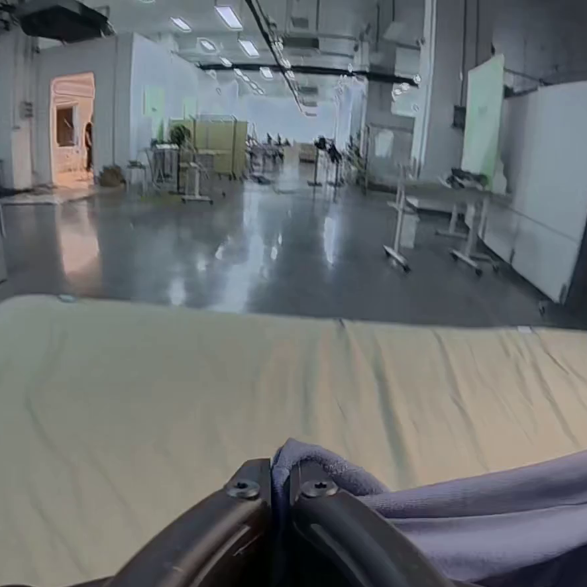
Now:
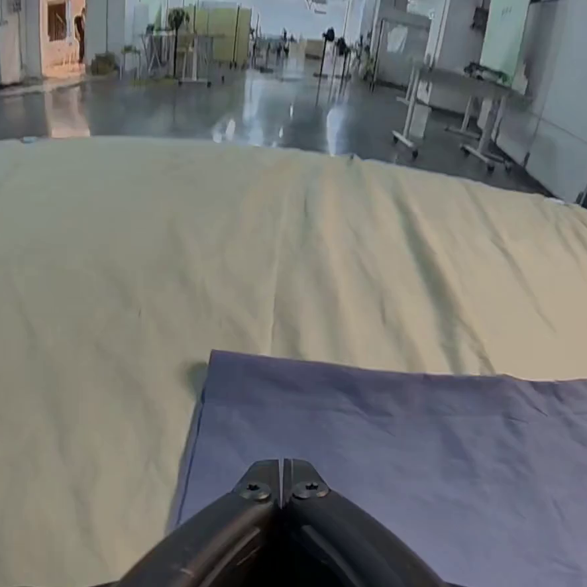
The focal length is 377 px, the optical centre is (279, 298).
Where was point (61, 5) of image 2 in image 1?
[68, 109]
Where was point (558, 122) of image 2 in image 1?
[537, 217]
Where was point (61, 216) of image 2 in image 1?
[120, 401]
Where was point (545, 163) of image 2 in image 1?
[529, 258]
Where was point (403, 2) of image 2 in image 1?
[387, 103]
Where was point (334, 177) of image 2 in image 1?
[327, 350]
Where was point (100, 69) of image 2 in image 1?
[108, 181]
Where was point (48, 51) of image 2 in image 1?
[57, 158]
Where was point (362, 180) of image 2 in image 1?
[349, 350]
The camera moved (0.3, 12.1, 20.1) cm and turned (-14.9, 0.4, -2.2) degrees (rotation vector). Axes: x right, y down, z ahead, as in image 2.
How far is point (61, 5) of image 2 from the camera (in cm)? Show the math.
In image 1: (68, 109)
Lens distortion: too large to triangulate
Depth: about 466.5 cm
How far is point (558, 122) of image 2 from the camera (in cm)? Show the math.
In image 1: (537, 217)
Lens distortion: too large to triangulate
Depth: about 233.1 cm
